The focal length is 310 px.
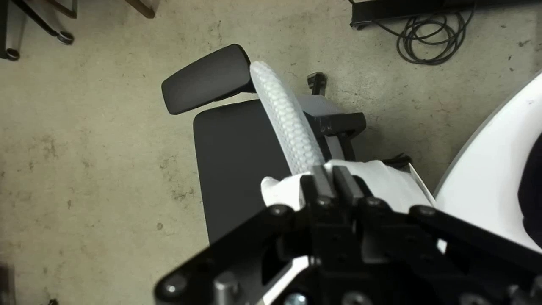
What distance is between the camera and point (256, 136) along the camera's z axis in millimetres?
845

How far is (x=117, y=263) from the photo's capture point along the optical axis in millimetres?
1599

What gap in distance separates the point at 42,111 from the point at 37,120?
69mm

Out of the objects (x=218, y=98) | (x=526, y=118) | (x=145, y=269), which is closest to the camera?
(x=526, y=118)

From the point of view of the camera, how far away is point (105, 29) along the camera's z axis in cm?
149.9

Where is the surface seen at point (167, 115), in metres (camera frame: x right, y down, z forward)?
(-0.469, -0.171, 1.419)

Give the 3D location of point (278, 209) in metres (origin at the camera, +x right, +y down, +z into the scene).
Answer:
(0.003, 0.022, 0.120)

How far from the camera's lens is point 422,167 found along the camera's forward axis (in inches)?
42.43

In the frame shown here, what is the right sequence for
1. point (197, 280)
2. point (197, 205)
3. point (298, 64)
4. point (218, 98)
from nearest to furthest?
point (197, 280) → point (218, 98) → point (298, 64) → point (197, 205)

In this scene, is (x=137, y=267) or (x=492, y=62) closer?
(x=492, y=62)

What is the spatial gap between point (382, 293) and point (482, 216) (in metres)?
0.396

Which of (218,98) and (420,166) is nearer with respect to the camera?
(218,98)

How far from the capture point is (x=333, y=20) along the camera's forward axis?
3.739 feet

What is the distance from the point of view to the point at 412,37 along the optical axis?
1045 millimetres

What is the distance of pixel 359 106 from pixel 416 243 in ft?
3.608

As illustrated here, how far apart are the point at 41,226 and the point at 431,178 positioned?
6.620ft

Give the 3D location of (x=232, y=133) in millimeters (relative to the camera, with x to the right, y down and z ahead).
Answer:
(-108, -55, 873)

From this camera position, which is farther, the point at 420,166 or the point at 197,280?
the point at 420,166

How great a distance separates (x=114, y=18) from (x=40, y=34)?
0.528 metres

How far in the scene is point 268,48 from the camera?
124.0 centimetres

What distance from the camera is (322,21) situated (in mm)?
1156

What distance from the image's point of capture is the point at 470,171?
0.390 metres

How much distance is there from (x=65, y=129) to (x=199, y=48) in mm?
914
